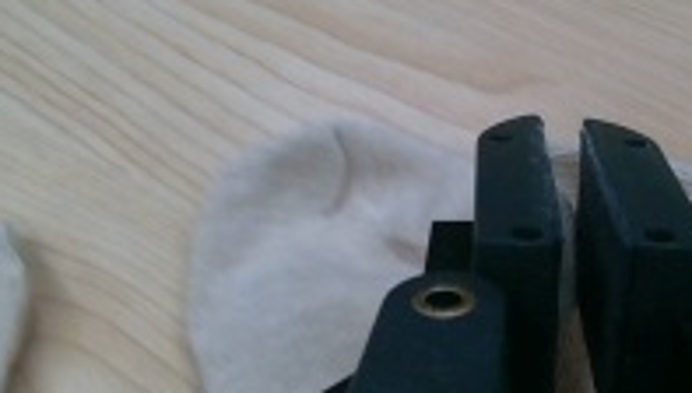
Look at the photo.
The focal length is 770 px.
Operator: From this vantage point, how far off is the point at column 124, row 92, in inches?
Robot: 8.7
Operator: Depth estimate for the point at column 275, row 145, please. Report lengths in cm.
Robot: 18.5
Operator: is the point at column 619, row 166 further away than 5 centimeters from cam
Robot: yes
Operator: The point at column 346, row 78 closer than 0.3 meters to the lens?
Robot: yes
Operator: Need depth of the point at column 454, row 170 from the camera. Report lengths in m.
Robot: 0.179
